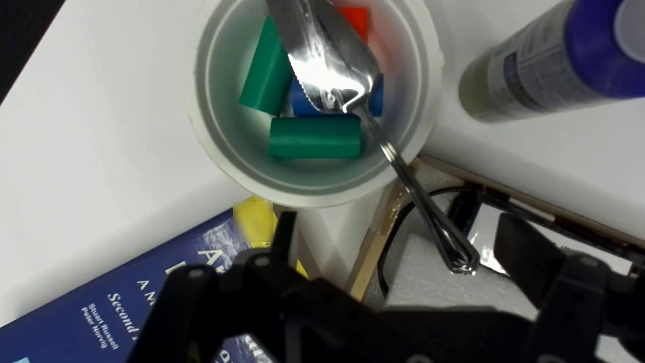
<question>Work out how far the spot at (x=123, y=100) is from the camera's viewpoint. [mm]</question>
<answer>It's about 287 mm away.</answer>
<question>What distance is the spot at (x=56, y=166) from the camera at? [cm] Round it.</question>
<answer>Roughly 29 cm.</answer>
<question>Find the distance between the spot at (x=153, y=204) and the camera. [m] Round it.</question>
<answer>0.29 m, roughly.</answer>
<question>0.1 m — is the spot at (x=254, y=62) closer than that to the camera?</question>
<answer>Nope.</answer>
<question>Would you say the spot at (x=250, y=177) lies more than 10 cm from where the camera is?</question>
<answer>Yep.</answer>
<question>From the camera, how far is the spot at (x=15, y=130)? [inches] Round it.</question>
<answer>Approximately 12 in.</answer>
